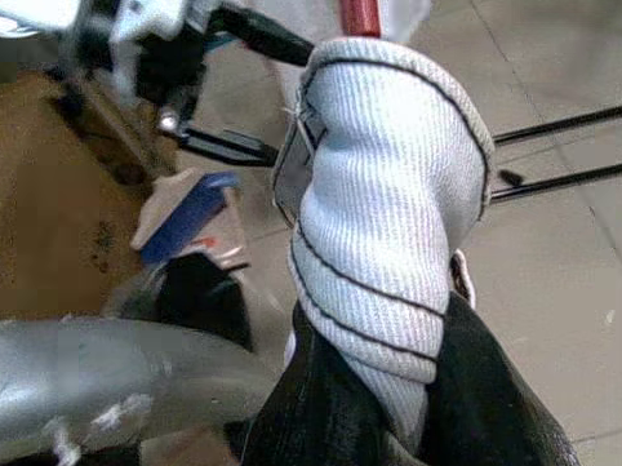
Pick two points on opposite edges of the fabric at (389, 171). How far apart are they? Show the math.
Actual span: about 4.3 cm
Opposite edges: (366, 384), (403, 48)
Apparent span = sqrt((403 - 366)^2 + (384 - 48)^2) = 338 px
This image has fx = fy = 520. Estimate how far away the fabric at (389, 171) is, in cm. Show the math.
Distance = focal length * actual span / apparent span = 520 * 4.3 / 338 = 6.6 cm
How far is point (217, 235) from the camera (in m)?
1.21
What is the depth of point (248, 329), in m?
0.93
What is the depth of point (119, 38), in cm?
26.9
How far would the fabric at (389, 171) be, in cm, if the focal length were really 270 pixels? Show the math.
Distance = focal length * actual span / apparent span = 270 * 4.3 / 338 = 3.4 cm
